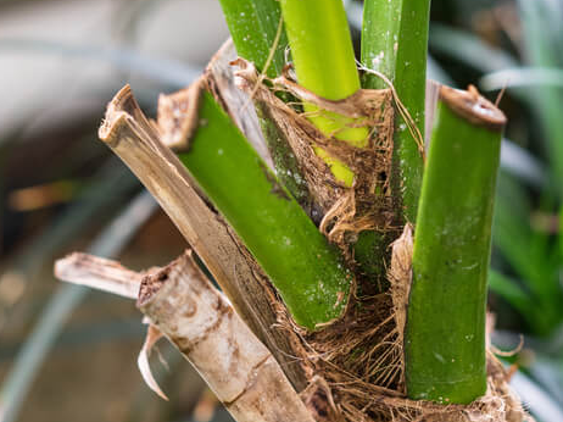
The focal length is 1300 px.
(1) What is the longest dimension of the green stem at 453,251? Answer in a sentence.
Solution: Taking its longest dimension, the green stem at 453,251 measures about 9.5 cm.
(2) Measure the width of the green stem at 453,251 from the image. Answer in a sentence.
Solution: From the image, the width of the green stem at 453,251 is estimated at 2.3 cm.
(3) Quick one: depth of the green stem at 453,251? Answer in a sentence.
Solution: From the look of it, the green stem at 453,251 is 39.1 cm from the camera.
